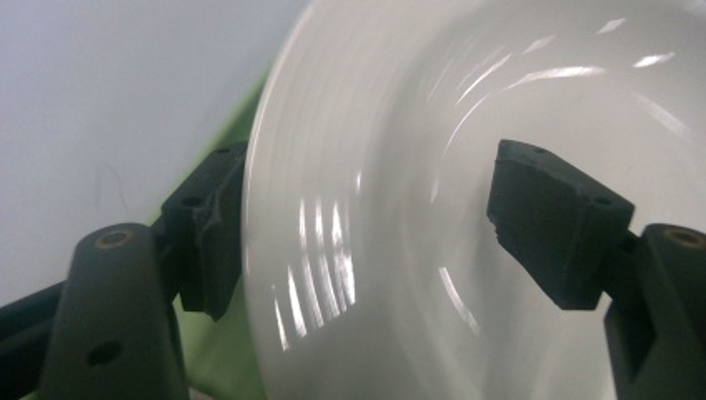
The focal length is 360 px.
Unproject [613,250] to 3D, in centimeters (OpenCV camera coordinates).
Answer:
(5.5, 1.1, 7.6)

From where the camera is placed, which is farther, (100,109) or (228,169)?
(100,109)

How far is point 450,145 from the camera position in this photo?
113 millimetres

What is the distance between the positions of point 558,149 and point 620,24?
5.5cm

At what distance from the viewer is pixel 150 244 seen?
70mm

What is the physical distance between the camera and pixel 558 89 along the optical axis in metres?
0.13

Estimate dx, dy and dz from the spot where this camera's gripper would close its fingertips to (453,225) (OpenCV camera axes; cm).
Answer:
(2.7, 1.3, 0.7)

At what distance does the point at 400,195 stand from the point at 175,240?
59 mm

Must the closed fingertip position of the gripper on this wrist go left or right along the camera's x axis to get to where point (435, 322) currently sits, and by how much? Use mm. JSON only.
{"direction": "right", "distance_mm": 19}

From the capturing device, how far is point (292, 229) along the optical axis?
3.26 inches

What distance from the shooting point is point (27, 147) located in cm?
11.4

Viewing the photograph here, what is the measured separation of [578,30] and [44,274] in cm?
19.3

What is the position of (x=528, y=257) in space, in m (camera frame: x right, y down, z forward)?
(0.045, 0.015, 0.092)

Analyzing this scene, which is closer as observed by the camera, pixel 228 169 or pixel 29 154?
pixel 228 169

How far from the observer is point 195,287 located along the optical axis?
0.259 feet

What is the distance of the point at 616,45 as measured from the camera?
135 mm

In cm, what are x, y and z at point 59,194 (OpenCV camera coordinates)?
(-9.2, -0.2, 11.2)

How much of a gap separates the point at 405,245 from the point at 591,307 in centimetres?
4.8

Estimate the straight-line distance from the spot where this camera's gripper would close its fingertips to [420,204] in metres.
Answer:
0.02

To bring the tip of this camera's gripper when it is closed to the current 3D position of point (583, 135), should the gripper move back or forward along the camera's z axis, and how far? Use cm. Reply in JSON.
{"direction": "forward", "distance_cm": 2.0}

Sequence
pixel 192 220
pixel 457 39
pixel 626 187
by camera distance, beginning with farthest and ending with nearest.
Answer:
pixel 626 187
pixel 457 39
pixel 192 220

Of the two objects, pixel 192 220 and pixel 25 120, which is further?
pixel 25 120

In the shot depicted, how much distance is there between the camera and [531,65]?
0.13 m

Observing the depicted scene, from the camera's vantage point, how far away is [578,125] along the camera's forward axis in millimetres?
128

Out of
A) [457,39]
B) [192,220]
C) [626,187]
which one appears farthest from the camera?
[626,187]

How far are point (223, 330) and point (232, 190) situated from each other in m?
0.04

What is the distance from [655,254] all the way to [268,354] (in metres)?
0.08
